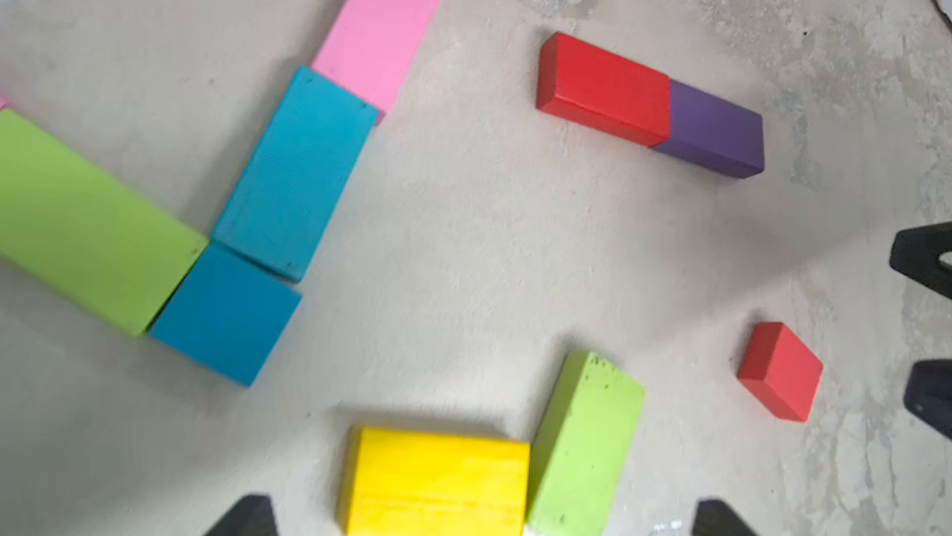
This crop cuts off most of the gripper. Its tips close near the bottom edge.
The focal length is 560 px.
Query: Tell me if the tool tip is pointed at the red block located at [603, 87] with no more than 3 cm of miss. Write 1 for yes and 0 for no.
Result: 0
Query: In the hand cam, gripper up or down to aim squarely at the lime green block located at [62, 219]?
Result: up
Query: How far are the tips of the gripper jaws from the teal block located at [295, 173]? I need it in centimetres. Round it.
Result: 12 cm
Query: The distance from the gripper fingertips to the teal square is what? I need it in centimetres. Round it.
Result: 10 cm
Query: Is the yellow block located at [435, 485] to your left, gripper-wise? Write 1 for yes and 0 for no.
Result: 1
Query: What is the projected distance from the fingertips to the lime green block located at [62, 219] along the approach direction? I need it in centimetres. Round it.
Result: 6 cm
Query: What offset, measured in the gripper's frame, separates the fingertips from the purple block located at [711, 130]? I need it in centimetres. Round it.
Result: right by 10 cm, up by 0 cm, forward by 19 cm
